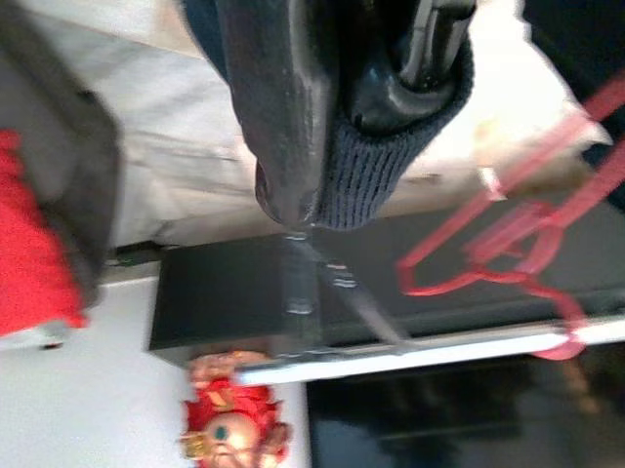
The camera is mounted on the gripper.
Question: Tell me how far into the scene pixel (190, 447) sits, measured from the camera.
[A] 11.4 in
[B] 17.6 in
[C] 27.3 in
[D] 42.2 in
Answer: [D] 42.2 in

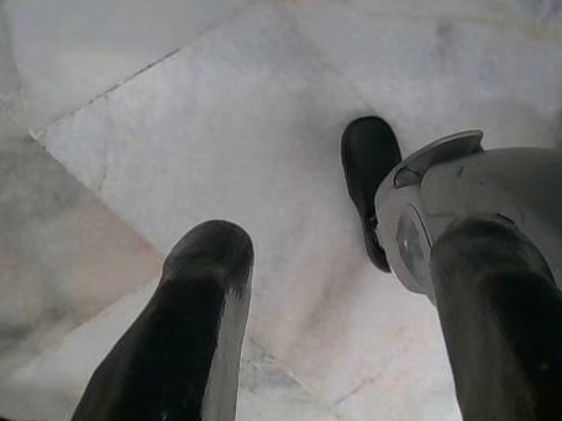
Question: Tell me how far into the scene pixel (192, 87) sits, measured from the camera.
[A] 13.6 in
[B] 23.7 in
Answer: [B] 23.7 in

